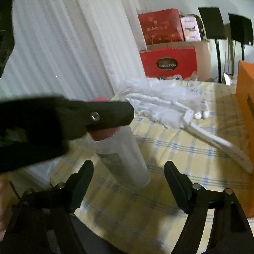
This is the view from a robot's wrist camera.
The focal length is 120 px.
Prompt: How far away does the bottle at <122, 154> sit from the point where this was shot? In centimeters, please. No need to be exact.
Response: ~10 cm

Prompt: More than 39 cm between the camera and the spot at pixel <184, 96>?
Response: no

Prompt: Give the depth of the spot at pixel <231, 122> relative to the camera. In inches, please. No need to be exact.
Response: ~7 in

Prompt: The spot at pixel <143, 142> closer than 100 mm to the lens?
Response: no

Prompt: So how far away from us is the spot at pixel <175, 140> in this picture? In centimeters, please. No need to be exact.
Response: ~18 cm

